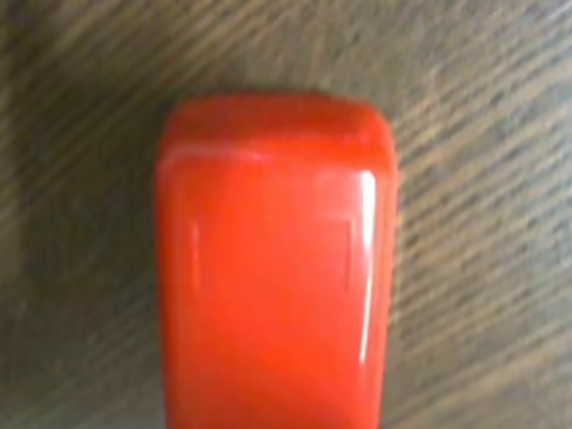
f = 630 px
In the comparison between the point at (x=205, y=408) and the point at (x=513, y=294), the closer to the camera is the point at (x=205, y=408).
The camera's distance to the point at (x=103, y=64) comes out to 0.088 m.
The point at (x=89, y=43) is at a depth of 0.088 m.
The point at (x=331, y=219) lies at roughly 0.058 m from the camera.
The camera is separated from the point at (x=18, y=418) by 0.108 m.
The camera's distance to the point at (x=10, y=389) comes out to 0.106 m.
